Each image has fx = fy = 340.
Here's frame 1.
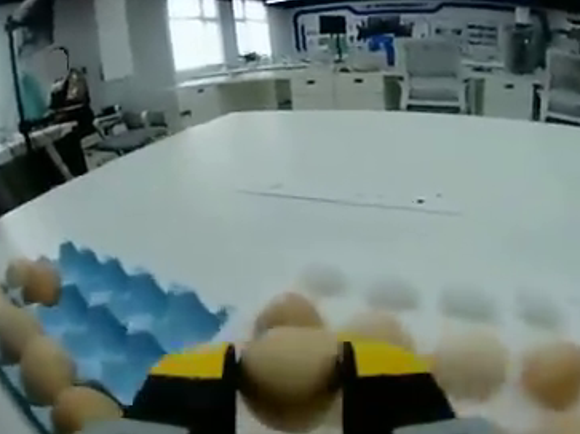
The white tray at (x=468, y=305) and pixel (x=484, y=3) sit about 736 centimetres from each other.
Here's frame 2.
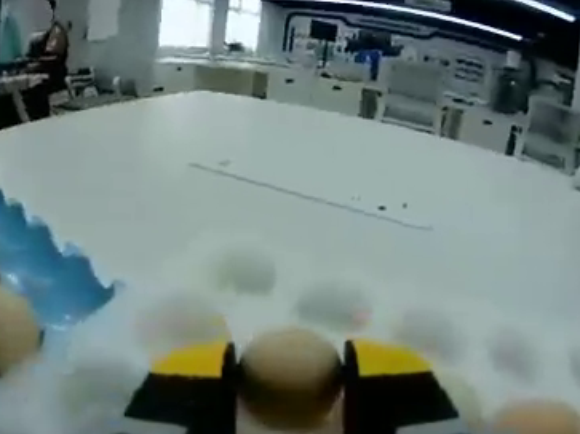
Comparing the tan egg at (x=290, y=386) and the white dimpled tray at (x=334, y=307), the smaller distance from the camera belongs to the tan egg.
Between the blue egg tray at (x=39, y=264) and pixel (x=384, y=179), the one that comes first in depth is the blue egg tray at (x=39, y=264).
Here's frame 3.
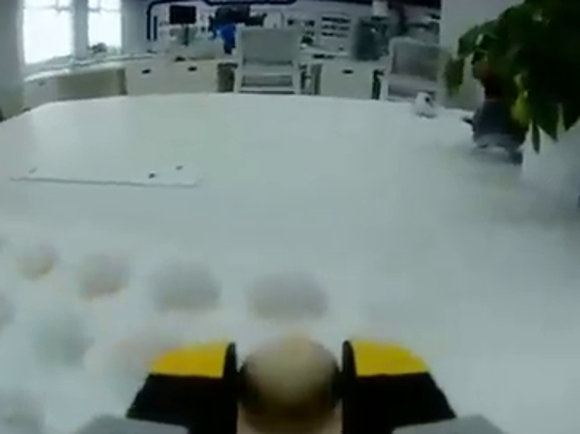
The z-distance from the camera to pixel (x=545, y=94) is 28 centimetres.
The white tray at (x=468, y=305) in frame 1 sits 19 centimetres from the camera.
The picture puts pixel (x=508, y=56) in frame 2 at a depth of 490 centimetres.
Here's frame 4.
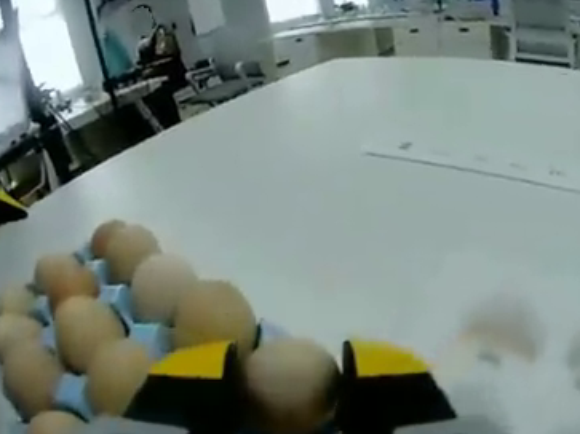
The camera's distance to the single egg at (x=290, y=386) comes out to 10 centimetres.
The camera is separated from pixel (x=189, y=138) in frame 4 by 56 centimetres.
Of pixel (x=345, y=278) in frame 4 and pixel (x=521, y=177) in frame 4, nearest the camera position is pixel (x=345, y=278) in frame 4.
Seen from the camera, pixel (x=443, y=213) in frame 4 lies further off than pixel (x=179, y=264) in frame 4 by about 7 centimetres.
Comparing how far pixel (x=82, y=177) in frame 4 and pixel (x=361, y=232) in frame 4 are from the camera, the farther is pixel (x=82, y=177) in frame 4.
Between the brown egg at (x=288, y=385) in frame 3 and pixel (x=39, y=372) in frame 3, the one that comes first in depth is the brown egg at (x=288, y=385) in frame 3.
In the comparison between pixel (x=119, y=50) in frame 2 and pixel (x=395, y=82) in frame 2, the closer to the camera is pixel (x=395, y=82) in frame 2.
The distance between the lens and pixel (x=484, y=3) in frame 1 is 485 centimetres.
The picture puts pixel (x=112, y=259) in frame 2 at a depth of 22 centimetres.
